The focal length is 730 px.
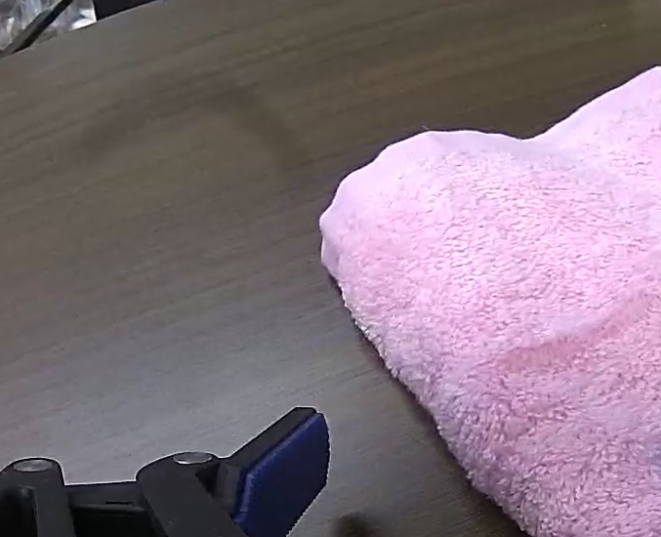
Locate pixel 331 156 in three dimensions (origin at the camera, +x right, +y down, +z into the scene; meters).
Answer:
(0.000, -0.043, 0.280)

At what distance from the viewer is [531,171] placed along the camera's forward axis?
0.20 m

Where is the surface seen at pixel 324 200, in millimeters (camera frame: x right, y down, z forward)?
(-2, -24, 259)

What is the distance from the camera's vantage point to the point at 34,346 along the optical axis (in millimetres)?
233

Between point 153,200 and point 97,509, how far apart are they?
0.649 ft

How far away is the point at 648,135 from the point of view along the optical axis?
0.707 feet

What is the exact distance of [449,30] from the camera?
1.149ft

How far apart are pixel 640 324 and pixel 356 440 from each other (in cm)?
7.5

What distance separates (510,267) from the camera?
183 millimetres

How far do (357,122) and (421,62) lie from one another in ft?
0.18

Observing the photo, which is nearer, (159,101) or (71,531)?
(71,531)

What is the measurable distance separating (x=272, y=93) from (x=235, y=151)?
0.05 m

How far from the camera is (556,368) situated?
0.15 meters

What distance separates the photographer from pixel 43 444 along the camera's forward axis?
200 mm

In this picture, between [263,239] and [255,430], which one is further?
[263,239]

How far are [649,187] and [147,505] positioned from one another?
165 mm

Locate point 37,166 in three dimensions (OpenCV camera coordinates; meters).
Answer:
(-0.142, -0.047, 0.329)

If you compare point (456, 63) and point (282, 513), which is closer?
point (282, 513)

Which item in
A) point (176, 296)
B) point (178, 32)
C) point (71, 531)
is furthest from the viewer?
point (178, 32)

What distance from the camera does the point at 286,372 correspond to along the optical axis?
0.662 ft

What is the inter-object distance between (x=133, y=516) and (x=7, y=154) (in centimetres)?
30.1

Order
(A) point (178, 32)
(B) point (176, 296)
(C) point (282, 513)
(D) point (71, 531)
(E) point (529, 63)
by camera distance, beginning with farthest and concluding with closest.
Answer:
(A) point (178, 32)
(E) point (529, 63)
(B) point (176, 296)
(C) point (282, 513)
(D) point (71, 531)

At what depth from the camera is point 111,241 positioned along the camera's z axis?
26.8cm
